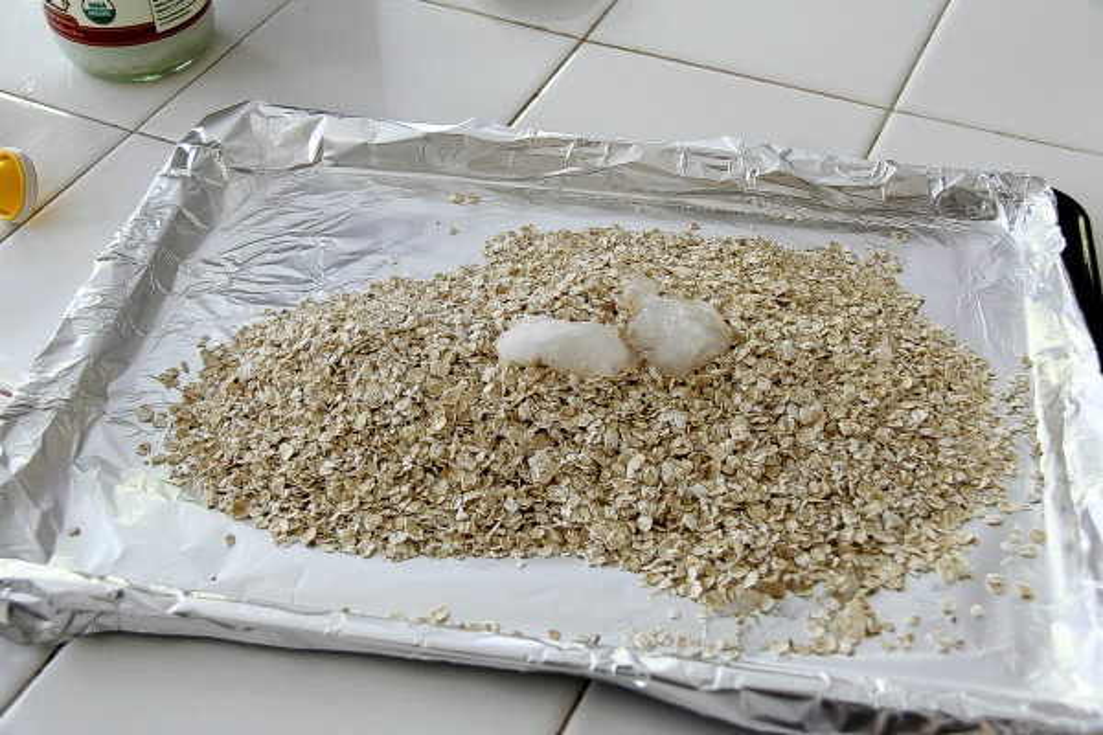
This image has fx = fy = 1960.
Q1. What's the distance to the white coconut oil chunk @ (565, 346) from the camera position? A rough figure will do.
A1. around 27 inches

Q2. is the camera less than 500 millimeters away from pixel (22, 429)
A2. no

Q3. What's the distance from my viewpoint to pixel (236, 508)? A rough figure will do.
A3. around 27 inches

